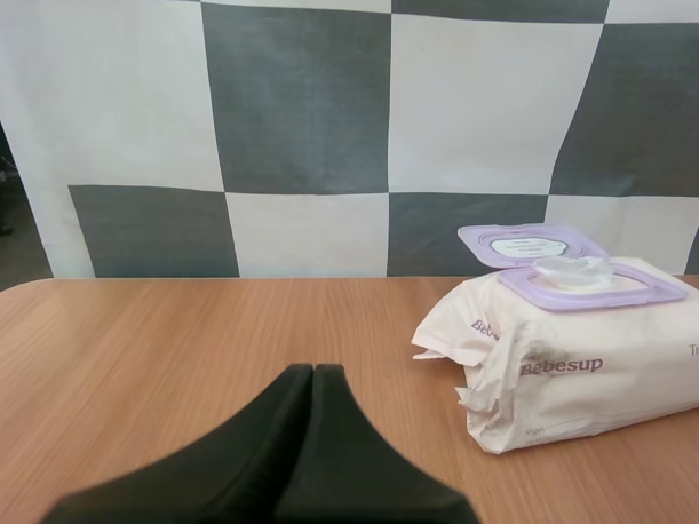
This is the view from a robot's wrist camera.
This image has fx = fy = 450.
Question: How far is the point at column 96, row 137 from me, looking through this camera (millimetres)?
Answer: 413 mm from the camera.

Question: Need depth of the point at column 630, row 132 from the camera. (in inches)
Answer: 14.8 in.

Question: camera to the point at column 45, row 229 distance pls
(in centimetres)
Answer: Approximately 46.3 cm.

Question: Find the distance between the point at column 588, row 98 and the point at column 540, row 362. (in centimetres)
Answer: Best guess: 23.9 cm.

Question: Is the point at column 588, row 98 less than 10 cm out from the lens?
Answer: No.

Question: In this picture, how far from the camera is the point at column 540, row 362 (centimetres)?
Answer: The depth is 25.5 cm.

